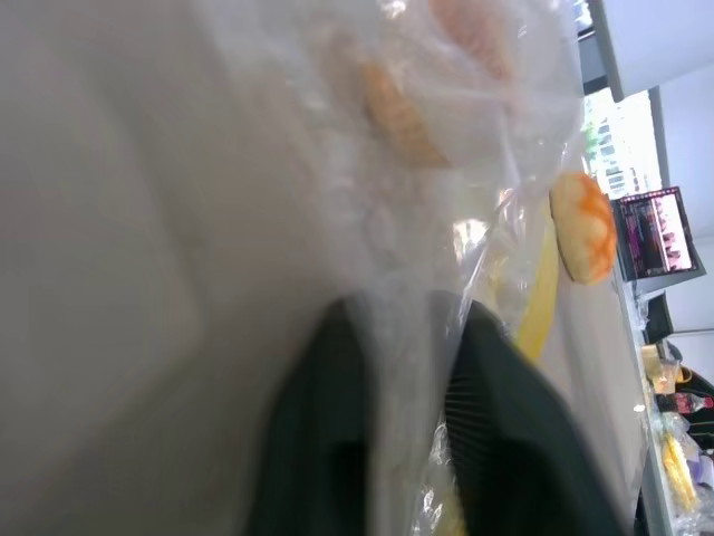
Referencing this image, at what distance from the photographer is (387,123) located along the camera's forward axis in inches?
4.23

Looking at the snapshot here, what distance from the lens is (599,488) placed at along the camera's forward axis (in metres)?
0.063

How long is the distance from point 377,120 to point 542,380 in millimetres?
69

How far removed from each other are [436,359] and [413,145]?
0.191 feet

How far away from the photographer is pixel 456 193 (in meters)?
0.120

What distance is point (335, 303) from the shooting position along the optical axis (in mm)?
86

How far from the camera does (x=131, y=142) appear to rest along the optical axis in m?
0.071

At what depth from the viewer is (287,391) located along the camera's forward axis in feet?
0.229

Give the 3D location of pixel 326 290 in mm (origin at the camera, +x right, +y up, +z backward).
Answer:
(-6, -4, -86)

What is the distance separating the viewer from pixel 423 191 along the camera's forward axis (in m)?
0.112

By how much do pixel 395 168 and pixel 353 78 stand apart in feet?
0.075

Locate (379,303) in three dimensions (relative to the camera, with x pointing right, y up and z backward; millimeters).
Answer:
(4, -7, -86)

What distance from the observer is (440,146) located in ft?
0.385

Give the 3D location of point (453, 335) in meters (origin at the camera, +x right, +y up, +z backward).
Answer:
(0.017, -0.012, -0.079)

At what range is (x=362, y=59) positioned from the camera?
0.103m

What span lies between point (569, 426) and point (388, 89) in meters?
0.083
